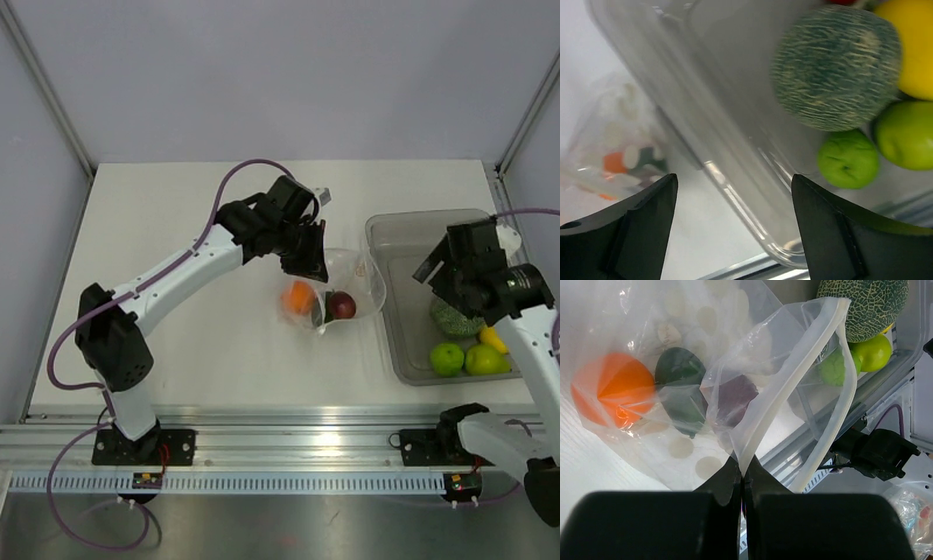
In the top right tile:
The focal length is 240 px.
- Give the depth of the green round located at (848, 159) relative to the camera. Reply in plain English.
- The camera is 25.5 cm from the green round located at (848, 159).
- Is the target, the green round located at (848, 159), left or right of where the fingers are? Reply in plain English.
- Right, as far as I can tell.
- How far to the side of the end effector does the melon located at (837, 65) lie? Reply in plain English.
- About 8.2 cm to the right, I think.
